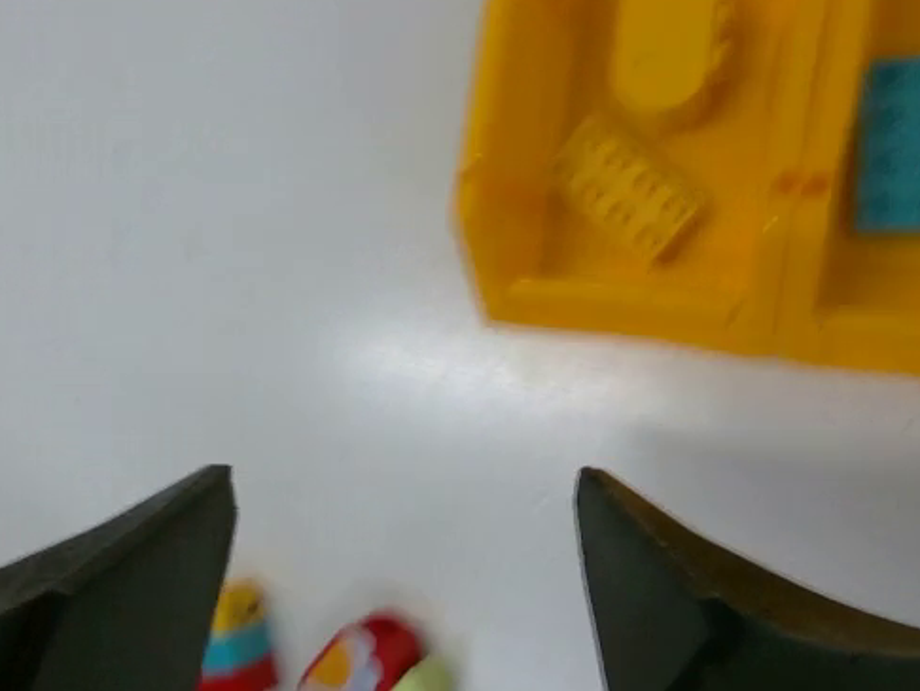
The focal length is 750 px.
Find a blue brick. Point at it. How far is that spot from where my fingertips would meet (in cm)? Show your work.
Where the fingertips would meet: at (401, 485), depth ~ 14.9 cm
Blue brick: at (907, 142), depth ~ 28.2 cm
Forward = object depth - fingertip depth = 28.2 - 14.9 = 13.3 cm
Right of the fingertips ~ 18.9 cm
Down from the fingertips ~ -11.4 cm
Straight-line distance = sqrt(forward**2 + right**2 + down**2) = sqrt(13.3**2 + 18.9**2 + (-11.4)**2) = 25.8 cm
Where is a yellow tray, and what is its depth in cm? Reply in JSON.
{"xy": [642, 303], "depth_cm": 29.5}
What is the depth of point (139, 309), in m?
0.482
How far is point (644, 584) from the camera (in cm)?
10.3
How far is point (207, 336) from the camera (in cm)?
45.5
